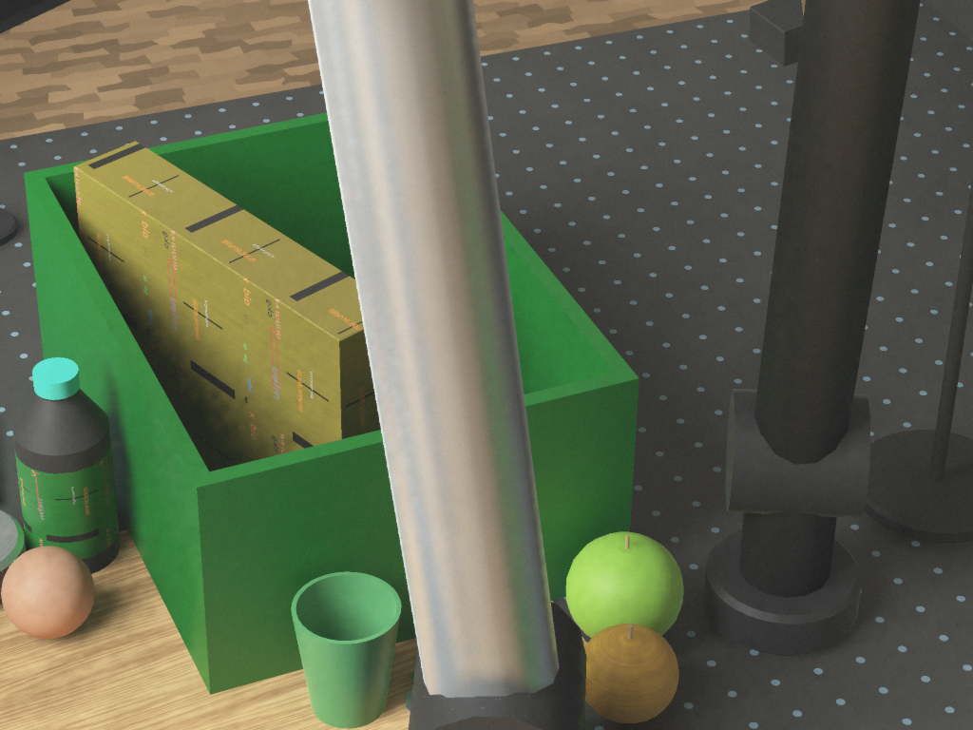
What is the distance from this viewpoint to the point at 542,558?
141.7cm

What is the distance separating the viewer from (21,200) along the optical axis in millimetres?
2133

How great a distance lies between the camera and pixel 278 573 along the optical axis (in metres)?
1.606

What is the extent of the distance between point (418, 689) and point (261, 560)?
17.0 centimetres

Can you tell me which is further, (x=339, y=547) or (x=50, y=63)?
(x=50, y=63)

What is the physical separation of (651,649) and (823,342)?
0.231 meters

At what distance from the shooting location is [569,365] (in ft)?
5.630

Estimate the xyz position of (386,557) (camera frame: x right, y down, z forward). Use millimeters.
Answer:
(-65, 124, 1636)

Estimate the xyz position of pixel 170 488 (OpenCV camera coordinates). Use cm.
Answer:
(-20.1, 7.8, 161.1)

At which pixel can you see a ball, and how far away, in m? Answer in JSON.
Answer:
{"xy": [47, 592], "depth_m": 1.642}

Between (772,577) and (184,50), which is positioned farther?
(184,50)

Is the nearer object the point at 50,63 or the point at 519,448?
the point at 519,448

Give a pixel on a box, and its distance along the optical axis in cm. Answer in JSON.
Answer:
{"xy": [226, 311], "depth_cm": 171.5}

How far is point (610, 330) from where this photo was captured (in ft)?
6.521

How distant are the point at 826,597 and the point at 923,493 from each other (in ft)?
0.540

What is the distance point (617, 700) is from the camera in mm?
1591

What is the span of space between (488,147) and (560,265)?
0.800 meters

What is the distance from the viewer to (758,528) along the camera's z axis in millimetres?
1654

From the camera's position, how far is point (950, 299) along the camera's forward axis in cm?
203.0
